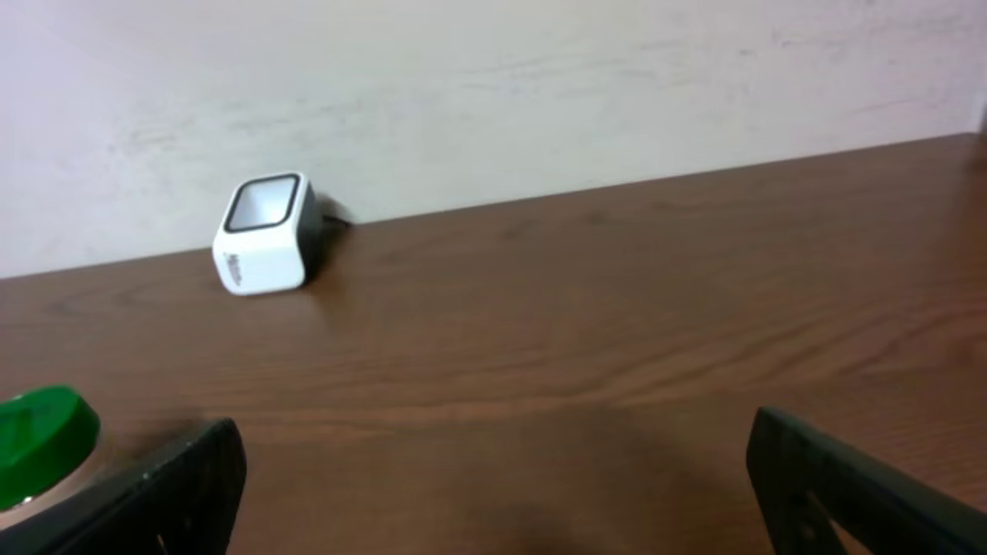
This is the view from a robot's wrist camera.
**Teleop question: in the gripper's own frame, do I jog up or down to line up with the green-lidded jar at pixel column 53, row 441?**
down

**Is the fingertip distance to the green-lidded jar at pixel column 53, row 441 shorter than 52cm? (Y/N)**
Y

